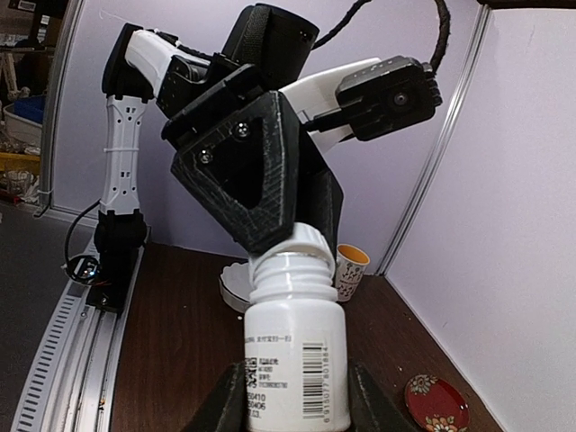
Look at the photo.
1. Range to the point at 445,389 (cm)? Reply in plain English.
I'd estimate 50.4 cm.
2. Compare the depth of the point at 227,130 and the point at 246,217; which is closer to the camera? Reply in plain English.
The point at 246,217, I think.
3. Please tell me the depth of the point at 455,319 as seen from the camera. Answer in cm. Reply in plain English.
Looks like 67.4 cm.
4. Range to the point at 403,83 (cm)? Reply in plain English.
Approximately 14.0 cm.
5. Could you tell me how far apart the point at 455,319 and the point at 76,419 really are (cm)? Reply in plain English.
80.7 cm
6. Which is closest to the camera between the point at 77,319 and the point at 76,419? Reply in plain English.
The point at 76,419, I think.
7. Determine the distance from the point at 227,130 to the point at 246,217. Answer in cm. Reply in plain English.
~5.3 cm
